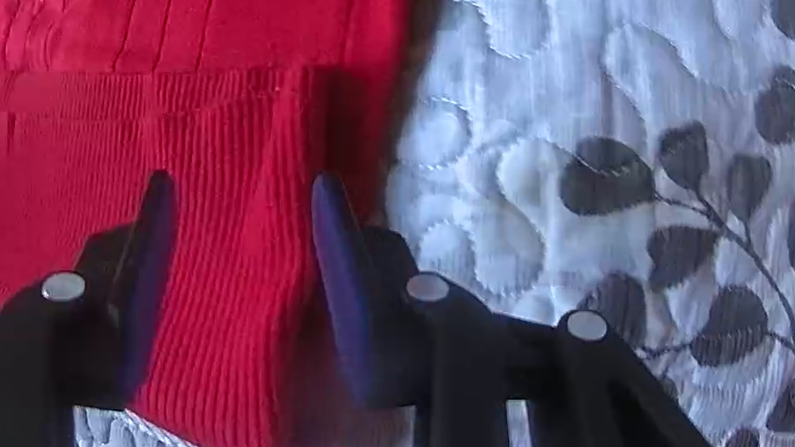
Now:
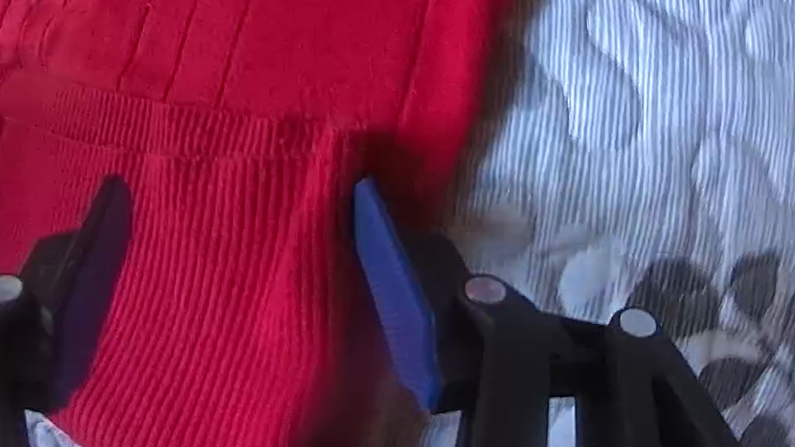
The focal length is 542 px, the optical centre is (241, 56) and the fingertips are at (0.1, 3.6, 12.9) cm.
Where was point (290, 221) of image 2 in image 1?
[264, 149]
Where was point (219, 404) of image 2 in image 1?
[216, 317]
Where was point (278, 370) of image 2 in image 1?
[265, 274]
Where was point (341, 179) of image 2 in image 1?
[308, 105]
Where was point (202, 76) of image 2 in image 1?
[182, 48]
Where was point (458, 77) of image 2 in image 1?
[389, 12]
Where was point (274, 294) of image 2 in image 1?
[255, 210]
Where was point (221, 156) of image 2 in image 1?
[202, 107]
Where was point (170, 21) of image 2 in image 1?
[153, 7]
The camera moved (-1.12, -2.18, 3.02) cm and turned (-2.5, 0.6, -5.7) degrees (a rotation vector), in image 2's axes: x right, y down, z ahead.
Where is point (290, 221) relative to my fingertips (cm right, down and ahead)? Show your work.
In image 1: (264, 149)
Lens distortion: small
Without the rotation = (264, 149) rotated by (2.5, -0.6, 5.7) degrees = (250, 126)
Shift in y = 126 - 221 = -95 px
Pixels from centre = 126 - 56 = 70 px
Depth = (focal length * move down - pixels from centre * move ahead) / shift = (542 * (-2.18) - 70 * 3.02) / (-95) = (-1181.56 - 211.4) / (-95) = -1392.96 / (-95) = 14.7 cm
Right of the camera ~ 1.4 cm
Down from the camera ~ 4.6 cm
Offset = (right, down, depth) - fingertips = (1.4, 4.6, 14.7) - (0.1, 3.6, 12.9) = (1.3, 1.0, 1.8) cm
Is that point where the fingertips would close? maybe
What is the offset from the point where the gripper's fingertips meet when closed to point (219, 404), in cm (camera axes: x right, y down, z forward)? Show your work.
In image 1: (216, 317)
Lens distortion: too large to triangulate
Depth by eye ~ 12.8 cm
Right of the camera ~ -0.6 cm
Down from the camera ~ 9.7 cm
Offset = (right, down, depth) - fingertips = (-0.6, 9.7, 12.8) - (0.1, 3.6, 12.9) = (-0.7, 6.1, -0.1) cm
Is that point where the fingertips would close? no
